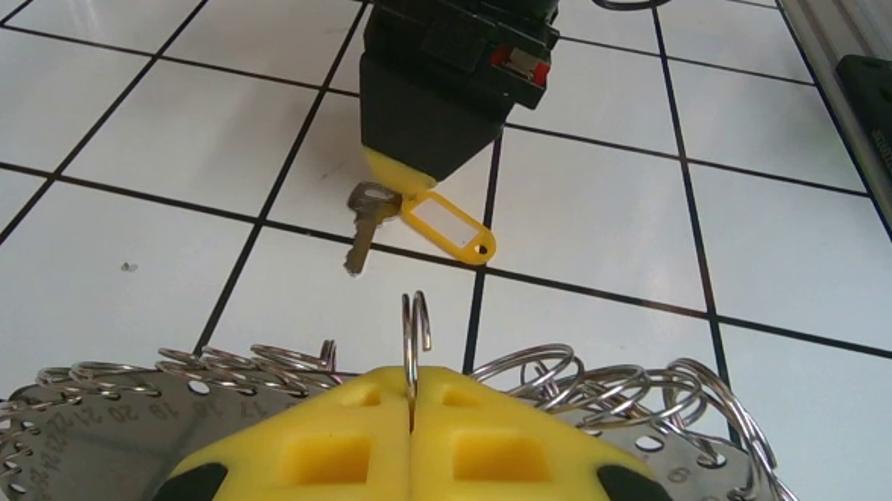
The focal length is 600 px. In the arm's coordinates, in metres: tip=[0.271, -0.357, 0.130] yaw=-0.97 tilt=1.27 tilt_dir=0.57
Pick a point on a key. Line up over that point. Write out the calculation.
Key: pixel (363, 231)
Going straight down, the gripper lands: below the image
Offset right in the image ≈ -0.011 m
Offset up in the image ≈ 0.134 m
Image right, in the arm's axes = (cos(yaw), sin(yaw)) = (cos(-0.97), sin(-0.97)) = (0.565, -0.825)
Image up, in the arm's axes = (-sin(yaw), cos(yaw)) = (0.825, 0.565)
Move = offset right × image right + offset up × image up = -0.011 × (0.565, -0.825) + 0.134 × (0.825, 0.565) = (0.104, 0.085) m
Goal = tip + move = (0.271, -0.357) + (0.104, 0.085) = (0.375, -0.272) m
Distance to move = √(0.104² + 0.085²) = 0.134 m
Already lined up (within 0.02 m)? 0.134 ≥ 0.02, so no
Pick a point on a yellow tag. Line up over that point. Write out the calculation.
Yellow tag: pixel (446, 223)
Going straight down, the gripper lands: below the image
Offset right in the image ≈ 0.027 m
Offset up in the image ≈ 0.140 m
Image right, in the arm's axes = (cos(yaw), sin(yaw)) = (cos(-0.97), sin(-0.97)) = (0.565, -0.825)
Image up, in the arm's axes = (-sin(yaw), cos(yaw)) = (0.825, 0.565)
Move = offset right × image right + offset up × image up = 0.027 × (0.565, -0.825) + 0.140 × (0.825, 0.565) = (0.131, 0.057) m
Goal = tip + move = (0.271, -0.357) + (0.131, 0.057) = (0.402, -0.300) m
Distance to move = √(0.131² + 0.057²) = 0.143 m
Already lined up (within 0.02 m)? 0.143 ≥ 0.02, so no
